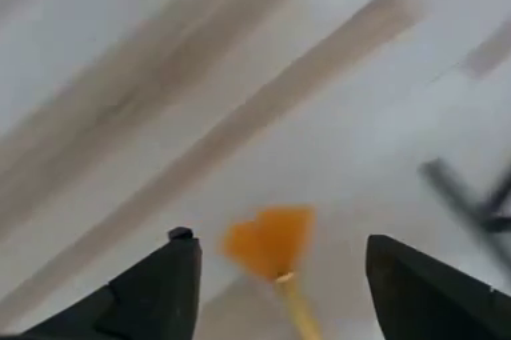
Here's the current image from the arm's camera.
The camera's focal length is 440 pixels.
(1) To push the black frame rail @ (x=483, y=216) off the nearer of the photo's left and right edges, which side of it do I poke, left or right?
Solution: left
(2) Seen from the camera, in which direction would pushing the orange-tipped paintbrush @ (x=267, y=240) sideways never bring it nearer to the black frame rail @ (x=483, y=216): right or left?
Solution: left
